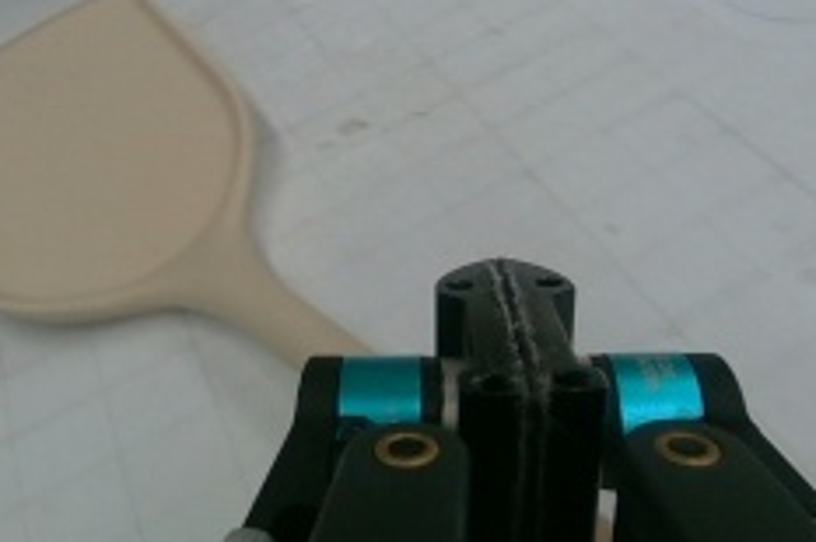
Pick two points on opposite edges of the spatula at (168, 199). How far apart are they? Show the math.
Actual size ≈ 8.3 cm
Edges: (52, 320), (254, 111)
Apparent size = √((254 - 52)² + (320 - 111)²) = 291 px
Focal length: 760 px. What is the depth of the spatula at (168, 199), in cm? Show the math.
Depth = focal length · actual size / apparent size = 760 · 8.3 / 291 = 21.7 cm
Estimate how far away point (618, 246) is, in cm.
17.7
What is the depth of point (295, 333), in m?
0.176
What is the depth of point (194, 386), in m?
0.178
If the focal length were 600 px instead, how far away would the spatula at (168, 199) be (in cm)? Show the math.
Depth = focal length · actual size / apparent size = 600 · 8.3 / 291 = 17.1 cm
